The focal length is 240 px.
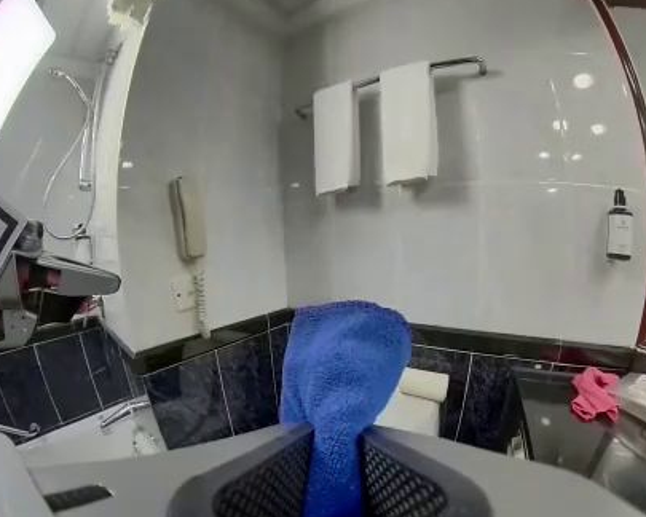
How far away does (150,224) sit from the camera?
1.788ft

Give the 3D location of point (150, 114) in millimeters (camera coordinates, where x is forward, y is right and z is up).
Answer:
(531, -447, 392)

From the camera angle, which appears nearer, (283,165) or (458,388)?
(458,388)

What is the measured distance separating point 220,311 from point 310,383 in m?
0.695

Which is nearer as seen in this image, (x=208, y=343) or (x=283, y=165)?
(x=208, y=343)

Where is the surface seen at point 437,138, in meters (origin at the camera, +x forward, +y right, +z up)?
(0.618, 0.314, 0.348)

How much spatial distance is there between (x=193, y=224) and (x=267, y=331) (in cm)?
46.8

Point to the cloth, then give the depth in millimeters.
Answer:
(337,430), 83 millimeters

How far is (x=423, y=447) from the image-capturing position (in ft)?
0.224

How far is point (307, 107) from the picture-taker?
0.809 meters

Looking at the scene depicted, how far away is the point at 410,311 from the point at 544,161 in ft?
1.812

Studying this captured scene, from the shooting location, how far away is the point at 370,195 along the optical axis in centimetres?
73.8

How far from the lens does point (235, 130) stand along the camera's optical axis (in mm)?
759

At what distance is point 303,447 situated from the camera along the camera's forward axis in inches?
3.18

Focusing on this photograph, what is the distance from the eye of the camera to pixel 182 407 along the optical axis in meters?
0.555

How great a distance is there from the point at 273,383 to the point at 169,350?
18.08 inches

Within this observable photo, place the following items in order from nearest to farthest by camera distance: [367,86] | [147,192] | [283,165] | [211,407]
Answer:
[147,192] → [211,407] → [367,86] → [283,165]

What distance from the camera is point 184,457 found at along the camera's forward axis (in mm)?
57
